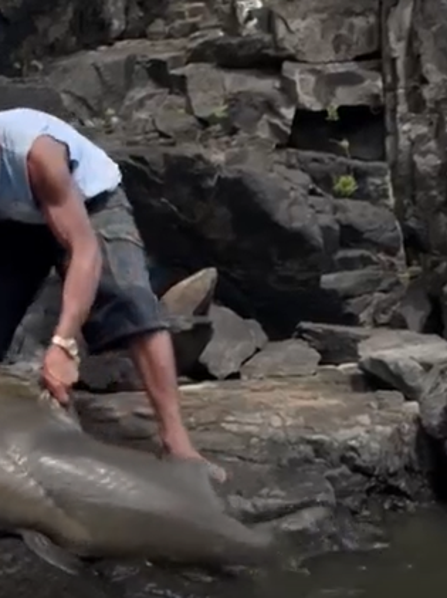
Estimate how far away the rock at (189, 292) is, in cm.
638.3
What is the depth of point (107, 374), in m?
5.664
